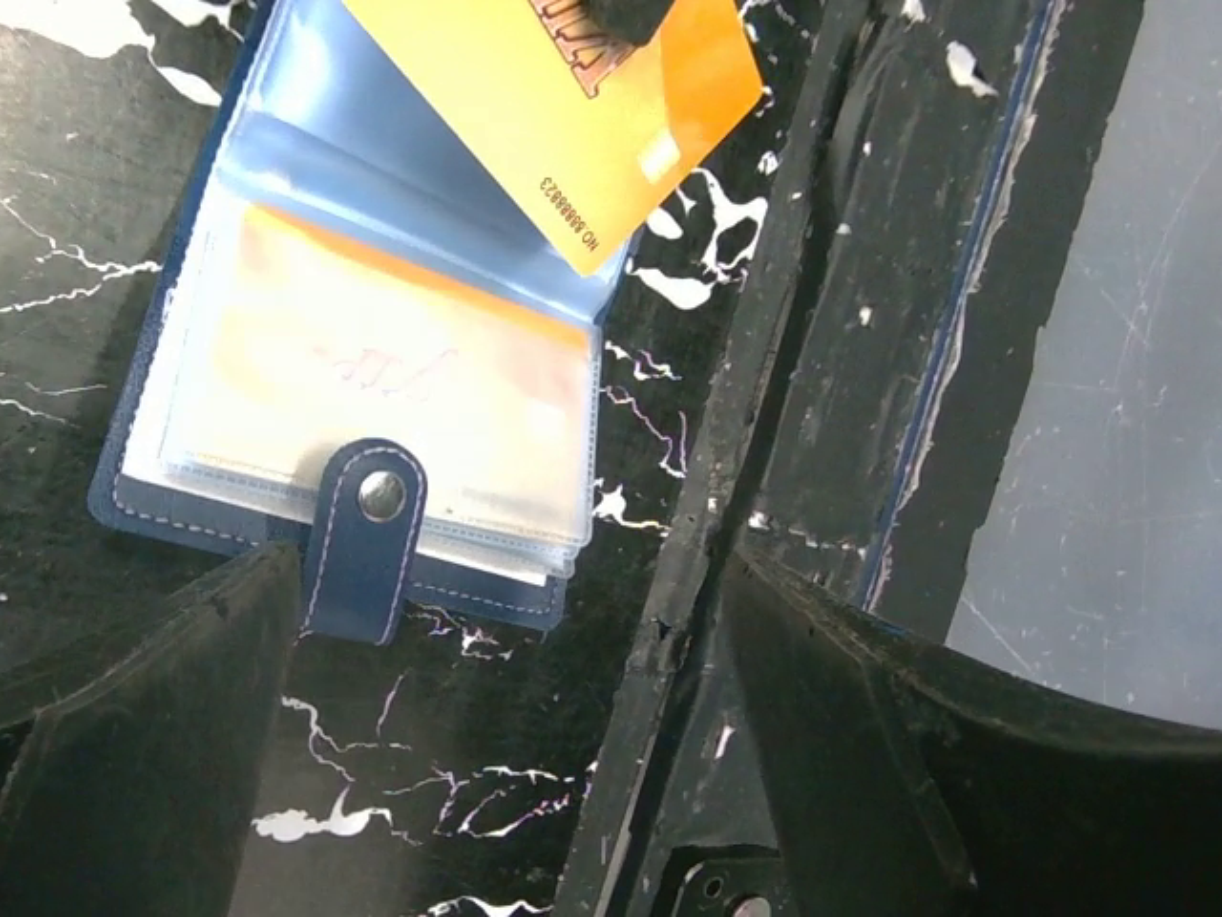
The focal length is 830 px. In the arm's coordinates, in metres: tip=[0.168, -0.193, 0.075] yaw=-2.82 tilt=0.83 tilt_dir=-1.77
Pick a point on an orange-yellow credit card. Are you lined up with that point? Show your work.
Orange-yellow credit card: at (587, 115)
Going straight down, the gripper lands at: (450, 533)
Gap right in the image ~ 0.015 m
Gap up in the image ~ 0.078 m
Image right, in the arm's axes = (cos(yaw), sin(yaw)) = (cos(-2.82), sin(-2.82)) = (-0.949, -0.316)
Image up, in the arm's axes = (-sin(yaw), cos(yaw)) = (0.316, -0.949)
Move = gap right * image right + gap up * image up = 0.015 * (-0.949, -0.316) + 0.078 * (0.316, -0.949) = (0.010, -0.079) m
Goal = tip + move = (0.168, -0.193) + (0.010, -0.079) = (0.178, -0.272) m
Length of the move = sqrt(0.010**2 + (-0.079)**2) = 0.080 m
Lined up (within 0.02 m)? 0.080 >= 0.02, so no
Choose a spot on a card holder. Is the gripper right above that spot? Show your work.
Card holder: at (482, 568)
Going straight down, the gripper lands at: (450, 533)
Gap right in the image ~ 0.008 m
Gap up in the image ~ -0.009 m
Image right, in the arm's axes = (cos(yaw), sin(yaw)) = (cos(-2.82), sin(-2.82)) = (-0.949, -0.316)
Image up, in the arm's axes = (-sin(yaw), cos(yaw)) = (0.316, -0.949)
Move = gap right * image right + gap up * image up = 0.008 * (-0.949, -0.316) + (-0.009) * (0.316, -0.949) = (-0.010, 0.006) m
Goal = tip + move = (0.168, -0.193) + (-0.010, 0.006) = (0.158, -0.187) m
Length of the move = sqrt((-0.010)**2 + 0.006**2) = 0.012 m
Lined up (within 0.02 m)? 0.012 < 0.02, so yes
